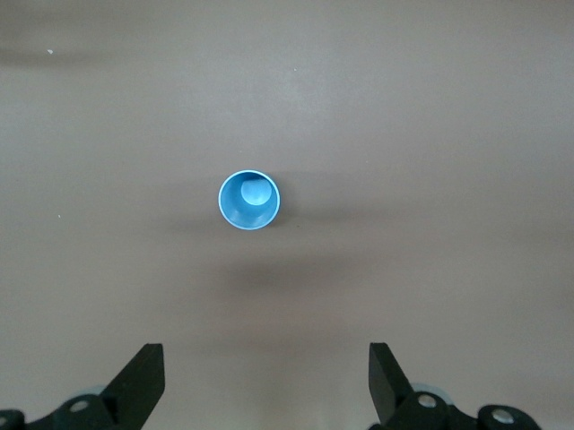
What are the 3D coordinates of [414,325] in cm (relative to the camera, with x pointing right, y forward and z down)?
(21.9, 60.7, 18.7)

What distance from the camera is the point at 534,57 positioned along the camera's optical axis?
0.515 m

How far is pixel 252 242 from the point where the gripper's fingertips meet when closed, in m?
0.413

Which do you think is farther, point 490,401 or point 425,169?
point 490,401

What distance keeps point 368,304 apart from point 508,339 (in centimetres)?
26.7

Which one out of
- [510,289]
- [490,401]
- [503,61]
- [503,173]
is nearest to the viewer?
[503,61]

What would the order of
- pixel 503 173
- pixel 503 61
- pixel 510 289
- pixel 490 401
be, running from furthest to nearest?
pixel 490 401 > pixel 510 289 > pixel 503 173 > pixel 503 61

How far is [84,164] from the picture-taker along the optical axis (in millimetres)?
541

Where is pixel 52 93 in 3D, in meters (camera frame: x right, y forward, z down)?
(-0.357, 0.518, -0.189)

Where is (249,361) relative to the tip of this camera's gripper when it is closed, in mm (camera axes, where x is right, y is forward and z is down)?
(-61, 454, 193)

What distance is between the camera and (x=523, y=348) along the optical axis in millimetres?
619

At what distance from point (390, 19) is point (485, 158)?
0.847ft

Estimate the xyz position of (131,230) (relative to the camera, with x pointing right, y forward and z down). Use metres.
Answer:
(-0.259, 0.565, 0.019)

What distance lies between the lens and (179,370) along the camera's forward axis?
621mm

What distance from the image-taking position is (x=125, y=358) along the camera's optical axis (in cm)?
61.3

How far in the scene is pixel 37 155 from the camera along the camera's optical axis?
0.537 metres

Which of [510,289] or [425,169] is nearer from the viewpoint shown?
[425,169]

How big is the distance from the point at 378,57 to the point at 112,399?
1.752ft

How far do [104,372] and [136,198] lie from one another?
0.328 m

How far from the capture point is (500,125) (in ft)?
1.760

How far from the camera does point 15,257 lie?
0.572m

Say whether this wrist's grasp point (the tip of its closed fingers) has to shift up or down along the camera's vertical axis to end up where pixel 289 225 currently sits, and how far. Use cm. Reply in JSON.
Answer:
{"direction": "up", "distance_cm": 5.2}

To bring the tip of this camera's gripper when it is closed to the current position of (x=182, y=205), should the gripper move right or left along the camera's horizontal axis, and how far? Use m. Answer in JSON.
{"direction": "left", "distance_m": 0.162}

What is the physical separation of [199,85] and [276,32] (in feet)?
0.450

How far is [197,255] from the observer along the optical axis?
576mm

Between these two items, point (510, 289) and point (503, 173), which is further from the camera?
point (510, 289)

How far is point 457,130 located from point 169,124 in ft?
1.460
